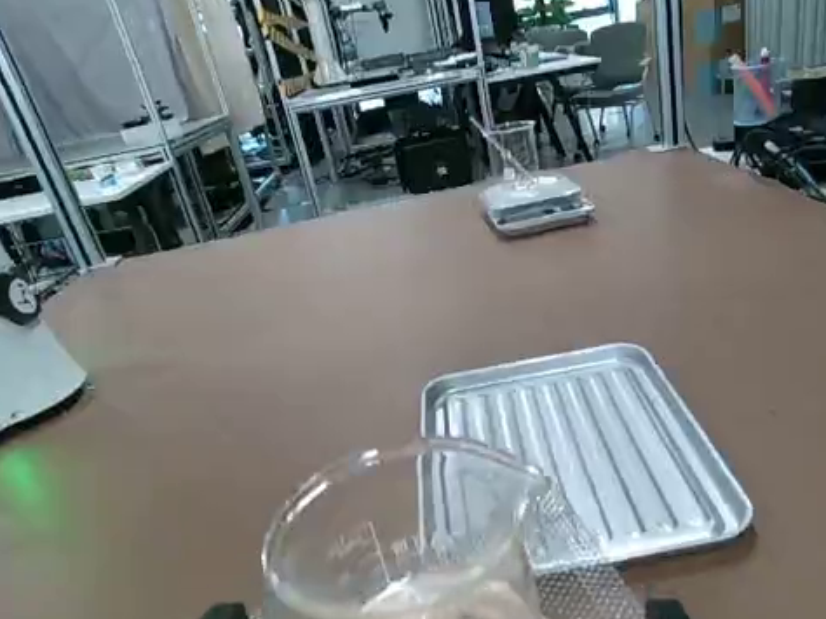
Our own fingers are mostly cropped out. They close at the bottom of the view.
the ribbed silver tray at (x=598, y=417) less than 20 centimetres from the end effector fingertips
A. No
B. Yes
A
